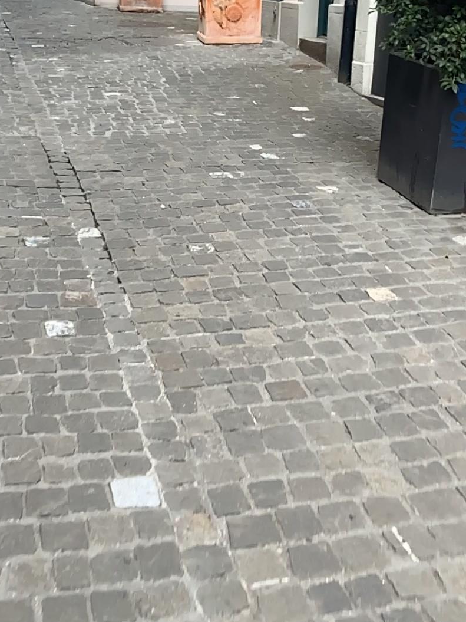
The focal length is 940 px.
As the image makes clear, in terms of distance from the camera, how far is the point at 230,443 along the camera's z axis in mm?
2390

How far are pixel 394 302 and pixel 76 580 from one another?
1.61 meters

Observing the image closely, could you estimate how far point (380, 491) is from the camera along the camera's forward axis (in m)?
2.22

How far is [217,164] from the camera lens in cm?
465

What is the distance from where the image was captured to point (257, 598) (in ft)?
6.25

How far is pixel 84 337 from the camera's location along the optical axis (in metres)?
2.86

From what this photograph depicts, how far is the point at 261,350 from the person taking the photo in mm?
2832

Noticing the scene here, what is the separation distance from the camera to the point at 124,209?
13.0 ft

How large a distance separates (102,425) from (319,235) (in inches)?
61.6

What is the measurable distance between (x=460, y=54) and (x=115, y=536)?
8.00 ft

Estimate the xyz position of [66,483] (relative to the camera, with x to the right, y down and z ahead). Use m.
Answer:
(-0.38, 0.39, 2.19)

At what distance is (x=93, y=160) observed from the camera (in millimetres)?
4630

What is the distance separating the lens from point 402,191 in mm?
4126

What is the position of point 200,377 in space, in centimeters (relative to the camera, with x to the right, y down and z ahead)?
(-9, 18, 268)

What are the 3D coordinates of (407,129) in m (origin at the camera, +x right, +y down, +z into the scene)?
(0.76, -0.79, 4.05)
